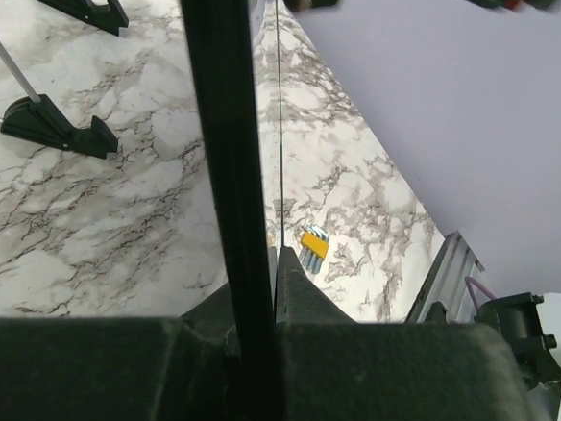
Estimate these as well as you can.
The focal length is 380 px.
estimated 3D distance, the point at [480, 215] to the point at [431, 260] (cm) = 14.2
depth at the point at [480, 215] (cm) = 65.0
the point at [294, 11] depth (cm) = 12.1
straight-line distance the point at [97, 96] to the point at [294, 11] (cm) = 26.8
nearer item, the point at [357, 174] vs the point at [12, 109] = point at [12, 109]
